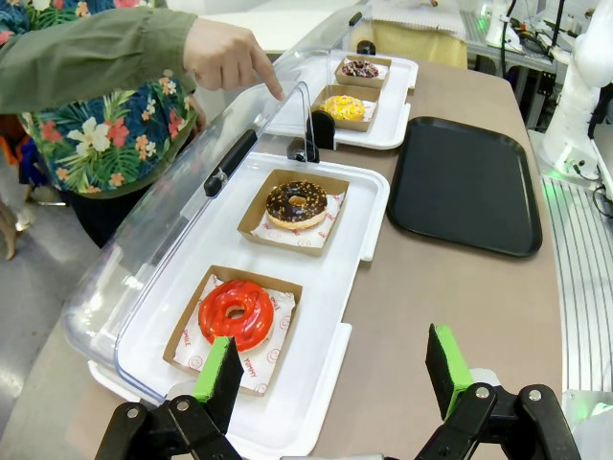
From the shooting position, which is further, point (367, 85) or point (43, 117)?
point (367, 85)

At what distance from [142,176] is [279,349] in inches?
18.38

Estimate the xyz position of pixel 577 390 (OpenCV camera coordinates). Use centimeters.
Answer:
(46.8, 26.8, 42.4)

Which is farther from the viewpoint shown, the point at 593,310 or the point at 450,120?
the point at 450,120

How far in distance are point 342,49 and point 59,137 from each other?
0.770 meters

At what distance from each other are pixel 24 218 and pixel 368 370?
244.0 cm

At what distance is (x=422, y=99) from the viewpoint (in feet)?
2.537

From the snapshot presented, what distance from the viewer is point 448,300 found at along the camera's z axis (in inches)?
16.89

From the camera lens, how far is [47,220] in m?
1.848

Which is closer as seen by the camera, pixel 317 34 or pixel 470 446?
pixel 470 446

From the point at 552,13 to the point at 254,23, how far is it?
2210mm

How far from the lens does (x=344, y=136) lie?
2.083ft

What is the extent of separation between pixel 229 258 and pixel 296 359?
0.183 metres

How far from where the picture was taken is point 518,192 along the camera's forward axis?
1.811 ft

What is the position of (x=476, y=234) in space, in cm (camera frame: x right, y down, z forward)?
(26.4, -0.1, 49.6)

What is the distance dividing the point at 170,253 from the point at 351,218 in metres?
0.311

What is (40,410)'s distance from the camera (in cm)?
105.8

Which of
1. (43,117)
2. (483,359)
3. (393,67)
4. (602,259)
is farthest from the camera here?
(393,67)

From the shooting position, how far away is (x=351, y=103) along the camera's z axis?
0.691 meters

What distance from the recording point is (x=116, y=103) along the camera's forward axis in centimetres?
54.0

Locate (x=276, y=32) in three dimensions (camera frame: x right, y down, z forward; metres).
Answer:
(-0.117, -0.791, 1.194)

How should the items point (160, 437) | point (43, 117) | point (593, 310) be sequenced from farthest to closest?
point (593, 310) → point (43, 117) → point (160, 437)

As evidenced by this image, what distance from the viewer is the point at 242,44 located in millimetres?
322
